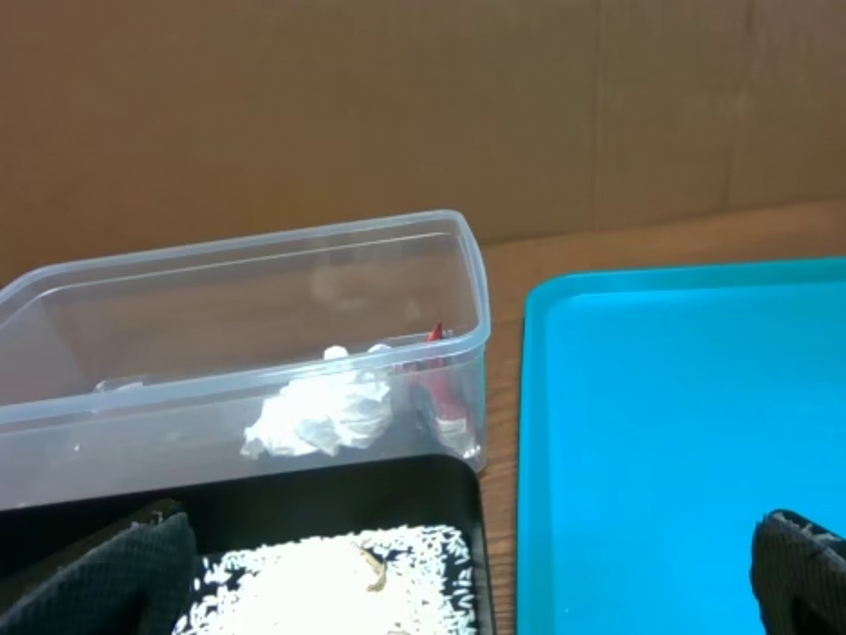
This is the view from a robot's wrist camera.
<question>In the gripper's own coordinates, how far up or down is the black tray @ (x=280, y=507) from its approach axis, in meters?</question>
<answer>Move the gripper 0.135 meters down.</answer>
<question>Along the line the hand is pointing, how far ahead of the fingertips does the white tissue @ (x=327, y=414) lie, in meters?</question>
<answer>Around 0.166 meters to go.</answer>
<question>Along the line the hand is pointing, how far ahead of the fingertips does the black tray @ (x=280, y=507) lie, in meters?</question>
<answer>Around 0.149 meters to go.</answer>
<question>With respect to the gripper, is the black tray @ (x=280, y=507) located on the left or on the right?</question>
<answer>Left, no doubt.</answer>
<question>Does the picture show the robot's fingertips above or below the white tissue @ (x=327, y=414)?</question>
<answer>In the picture, the robot's fingertips are below the white tissue @ (x=327, y=414).</answer>
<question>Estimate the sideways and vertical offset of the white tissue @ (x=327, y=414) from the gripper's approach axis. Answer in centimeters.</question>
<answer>Shift 7.2 centimeters left and 9.1 centimeters down.</answer>
